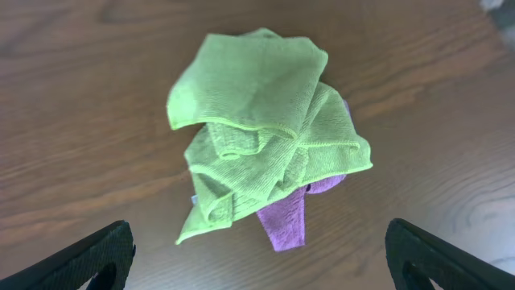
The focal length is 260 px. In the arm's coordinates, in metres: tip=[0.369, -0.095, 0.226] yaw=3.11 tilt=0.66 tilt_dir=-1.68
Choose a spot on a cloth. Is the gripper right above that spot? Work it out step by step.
Cloth: pixel (278, 141)
Where the gripper would land: (244, 214)
Gap right in the image ≈ 0.032 m
Gap up in the image ≈ 0.076 m
Image right, in the arm's axes = (cos(yaw), sin(yaw)) = (cos(3.11), sin(3.11)) = (-1.000, 0.032)
Image up, in the arm's axes = (-sin(yaw), cos(yaw)) = (-0.032, -1.000)
Move = gap right * image right + gap up * image up = 0.032 * (-1.000, 0.032) + 0.076 * (-0.032, -1.000) = (-0.034, -0.075) m
Target = tip + move = (0.369, -0.095) + (-0.034, -0.075) = (0.335, -0.170) m
Length of the move = sqrt((-0.034)^2 + (-0.075)^2) = 0.082 m
Lined up (within 0.02 m)? 0.082 >= 0.02, so no
